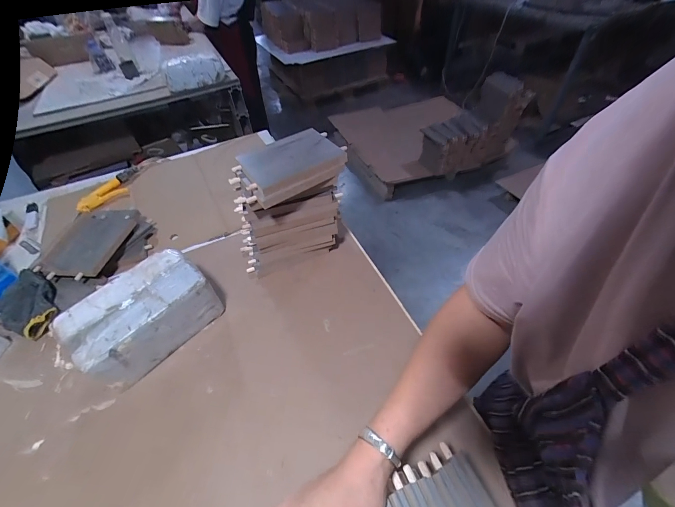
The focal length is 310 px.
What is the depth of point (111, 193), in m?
0.841
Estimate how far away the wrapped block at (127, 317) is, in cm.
51.3
